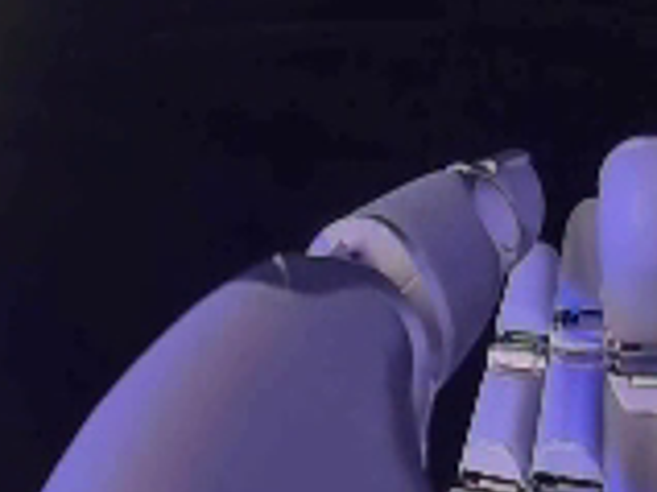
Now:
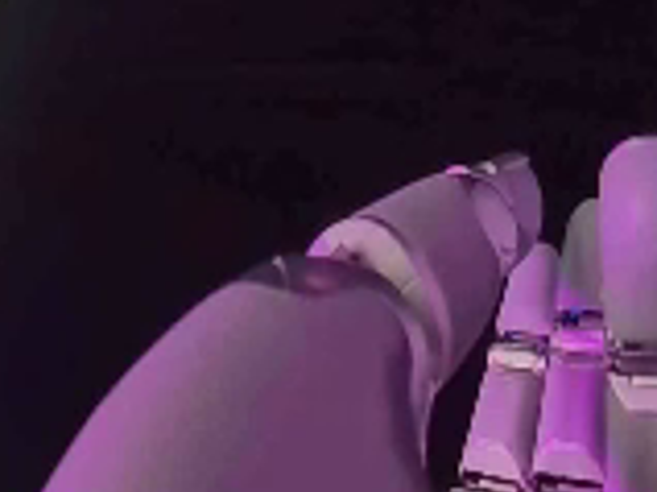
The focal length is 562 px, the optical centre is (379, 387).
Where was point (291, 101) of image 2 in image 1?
[291, 57]
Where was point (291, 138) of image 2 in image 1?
[292, 94]
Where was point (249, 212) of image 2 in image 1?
[251, 169]
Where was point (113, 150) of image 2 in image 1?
[113, 113]
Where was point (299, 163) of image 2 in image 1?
[300, 118]
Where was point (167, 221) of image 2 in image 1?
[168, 180]
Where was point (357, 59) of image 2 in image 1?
[358, 14]
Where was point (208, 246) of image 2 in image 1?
[210, 203]
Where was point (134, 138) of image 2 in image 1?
[134, 100]
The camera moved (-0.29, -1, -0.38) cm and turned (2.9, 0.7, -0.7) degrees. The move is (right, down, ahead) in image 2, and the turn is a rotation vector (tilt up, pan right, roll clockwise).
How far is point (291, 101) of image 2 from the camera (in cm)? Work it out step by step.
In image 1: (291, 57)
Lens distortion: too large to triangulate
Depth: about 76.7 cm
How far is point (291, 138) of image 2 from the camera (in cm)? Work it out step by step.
In image 1: (292, 94)
Lens distortion: too large to triangulate
Depth: about 74.8 cm
